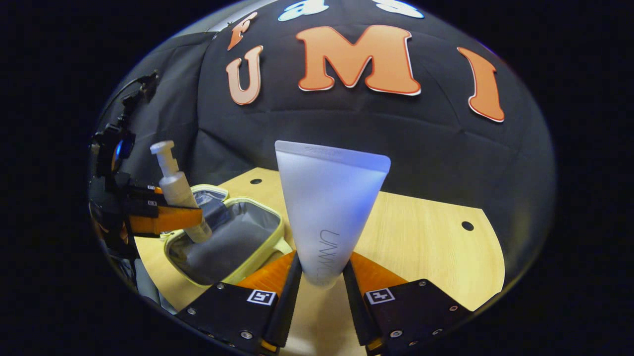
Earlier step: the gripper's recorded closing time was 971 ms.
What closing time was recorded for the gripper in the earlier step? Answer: The recorded closing time was 971 ms.
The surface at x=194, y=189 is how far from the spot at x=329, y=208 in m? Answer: 0.598
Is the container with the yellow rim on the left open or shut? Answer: Open
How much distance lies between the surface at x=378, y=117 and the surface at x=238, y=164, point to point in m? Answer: 0.713
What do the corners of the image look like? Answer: Black, outside the round fisheye view
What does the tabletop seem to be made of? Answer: It seems to be made of light wood or a wood-look laminate.
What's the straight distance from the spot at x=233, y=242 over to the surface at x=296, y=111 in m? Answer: 0.489
